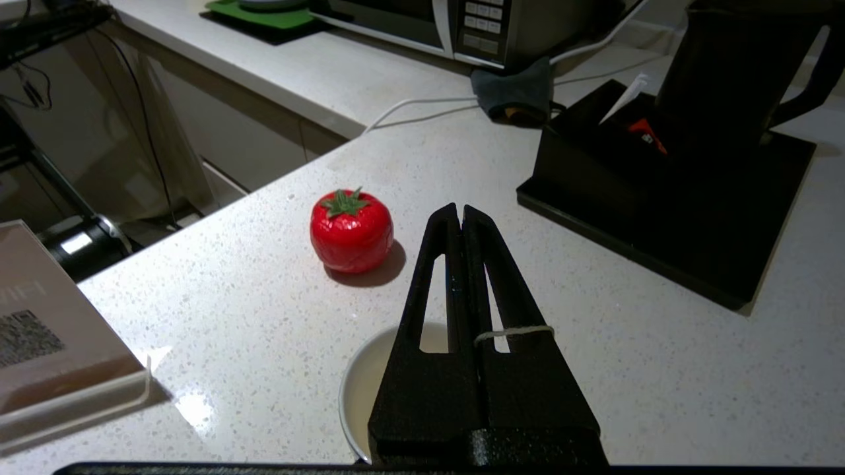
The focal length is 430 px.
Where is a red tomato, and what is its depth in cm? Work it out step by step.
Pixel: (350, 216)
Edges: (349, 190), (353, 272)
Size in the image = √((353 − 349)² + (272 − 190)²) = 82 px
Physical size ≈ 7.5 cm
Depth = focal length × physical size ÷ size in the image = 430 × 7.5 ÷ 82 = 39.3 cm
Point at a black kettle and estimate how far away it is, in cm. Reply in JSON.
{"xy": [749, 37], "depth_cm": 43.2}
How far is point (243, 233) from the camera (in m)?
0.444
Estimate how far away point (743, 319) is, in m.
0.376
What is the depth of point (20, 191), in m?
1.262
